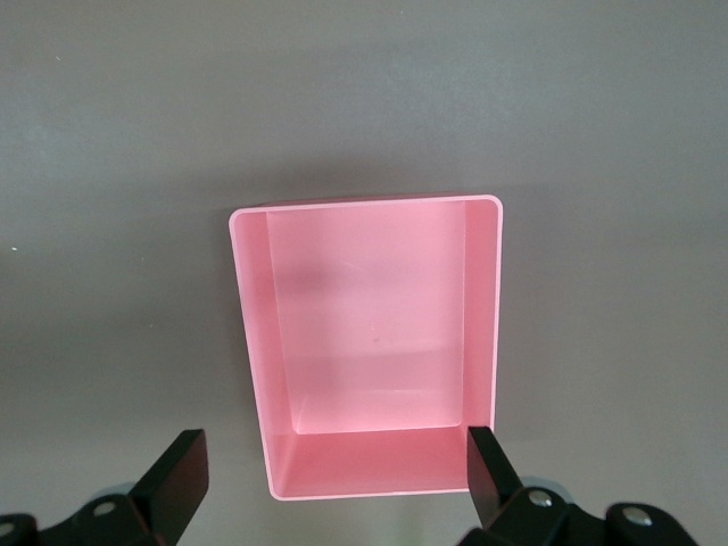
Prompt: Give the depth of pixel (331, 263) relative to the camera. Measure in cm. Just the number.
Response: 50.2

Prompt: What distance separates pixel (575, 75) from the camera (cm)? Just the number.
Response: 44.3

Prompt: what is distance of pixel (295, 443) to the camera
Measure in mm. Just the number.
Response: 557

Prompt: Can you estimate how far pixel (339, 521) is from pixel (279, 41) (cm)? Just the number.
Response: 60.8

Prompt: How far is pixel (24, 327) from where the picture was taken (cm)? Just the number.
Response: 52.2

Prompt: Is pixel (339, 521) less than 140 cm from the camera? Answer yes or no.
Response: yes

